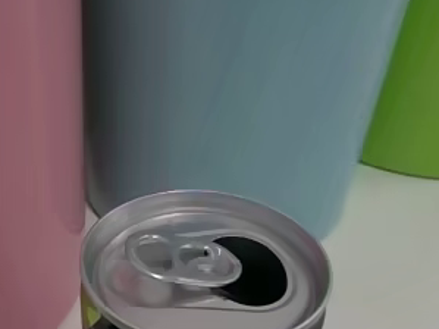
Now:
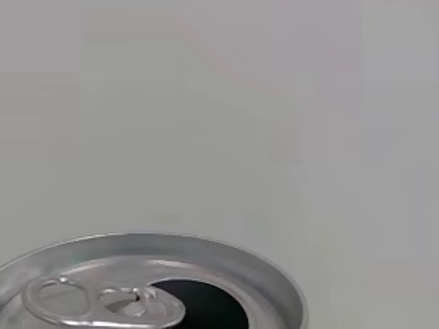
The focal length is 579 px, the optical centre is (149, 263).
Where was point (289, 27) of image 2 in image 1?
out of view
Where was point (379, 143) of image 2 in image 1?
out of view
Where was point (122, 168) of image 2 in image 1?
out of view
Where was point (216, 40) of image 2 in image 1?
out of view
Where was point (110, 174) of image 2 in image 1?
out of view
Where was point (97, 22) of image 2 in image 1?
out of view
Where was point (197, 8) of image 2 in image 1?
out of view
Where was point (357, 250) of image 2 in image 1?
out of view
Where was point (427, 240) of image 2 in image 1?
out of view
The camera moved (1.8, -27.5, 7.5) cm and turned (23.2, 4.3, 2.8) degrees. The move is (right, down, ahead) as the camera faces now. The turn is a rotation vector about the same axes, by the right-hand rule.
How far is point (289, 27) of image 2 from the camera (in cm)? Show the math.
In image 1: out of view, so can't triangulate
Depth by eye ≈ 29.3 cm
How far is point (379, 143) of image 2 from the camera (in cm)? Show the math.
In image 1: out of view, so can't triangulate
Depth by eye ≈ 35.0 cm
